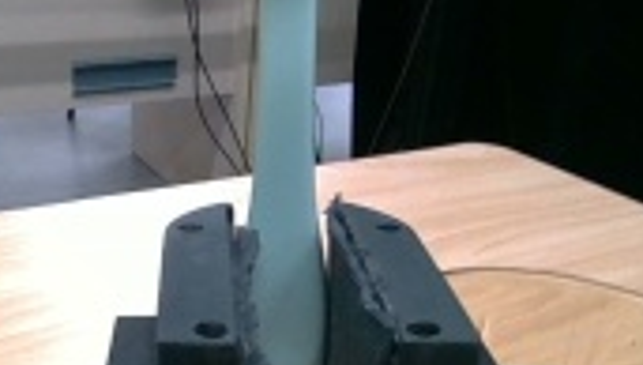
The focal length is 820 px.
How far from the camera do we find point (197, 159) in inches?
72.56

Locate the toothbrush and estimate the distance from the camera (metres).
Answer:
(280, 156), 0.103 metres

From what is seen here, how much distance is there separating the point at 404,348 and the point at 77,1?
1442mm

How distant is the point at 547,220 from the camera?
1.559ft

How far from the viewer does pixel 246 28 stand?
1613mm

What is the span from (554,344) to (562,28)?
1.373 meters

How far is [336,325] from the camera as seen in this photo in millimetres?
96

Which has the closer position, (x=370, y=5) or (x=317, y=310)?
(x=317, y=310)

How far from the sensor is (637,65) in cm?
134.3

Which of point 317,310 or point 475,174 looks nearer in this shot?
point 317,310

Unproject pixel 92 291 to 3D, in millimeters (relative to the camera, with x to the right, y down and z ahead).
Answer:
(-101, 48, 346)

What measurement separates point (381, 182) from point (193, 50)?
3.718 feet

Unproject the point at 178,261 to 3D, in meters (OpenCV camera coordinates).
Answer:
(-0.016, 0.009, 0.091)

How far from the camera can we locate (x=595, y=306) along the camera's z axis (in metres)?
0.172

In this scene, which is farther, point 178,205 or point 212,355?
point 178,205

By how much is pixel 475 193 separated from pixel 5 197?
1.552 meters

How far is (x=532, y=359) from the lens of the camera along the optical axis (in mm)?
177

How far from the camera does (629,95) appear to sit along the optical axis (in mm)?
1359
